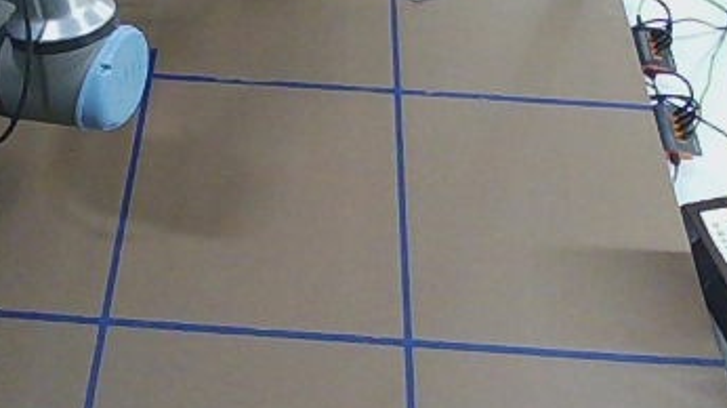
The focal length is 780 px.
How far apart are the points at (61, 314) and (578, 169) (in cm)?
77.0
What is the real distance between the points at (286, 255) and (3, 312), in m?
0.385
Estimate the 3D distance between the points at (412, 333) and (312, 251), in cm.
17.1
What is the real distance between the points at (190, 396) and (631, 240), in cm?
64.4
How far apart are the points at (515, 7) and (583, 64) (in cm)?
15.2
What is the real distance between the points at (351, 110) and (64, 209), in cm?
46.0
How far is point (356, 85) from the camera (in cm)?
124.0
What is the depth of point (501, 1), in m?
1.349
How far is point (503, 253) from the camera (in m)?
1.077
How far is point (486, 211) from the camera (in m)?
1.115
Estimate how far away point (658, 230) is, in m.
1.092
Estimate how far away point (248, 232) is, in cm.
109.1
